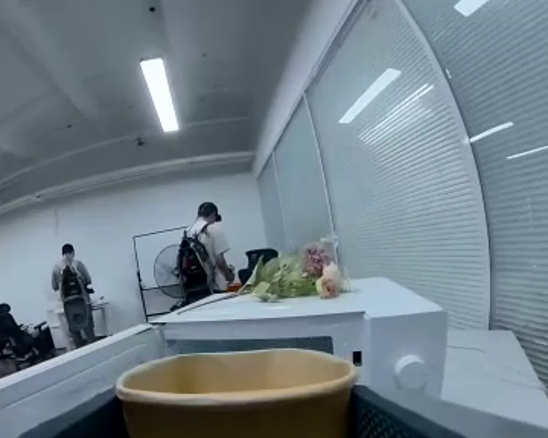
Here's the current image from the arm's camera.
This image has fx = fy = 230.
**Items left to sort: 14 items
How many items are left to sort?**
14 items

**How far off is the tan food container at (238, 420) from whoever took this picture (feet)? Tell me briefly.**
Maybe 0.2 ft.

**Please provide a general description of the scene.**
The photo shows an indoor room with white walls and a large glass partition on the right. A tan container stands in the foreground before a white appliance with flowers lying on top. Two people wearing equipment on their backs stand in the background.

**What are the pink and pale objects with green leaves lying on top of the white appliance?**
They are flowers.

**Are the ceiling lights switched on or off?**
The ceiling lights are switched on.

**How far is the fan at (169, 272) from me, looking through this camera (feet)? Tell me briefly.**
Its depth is about 11.6 ft.

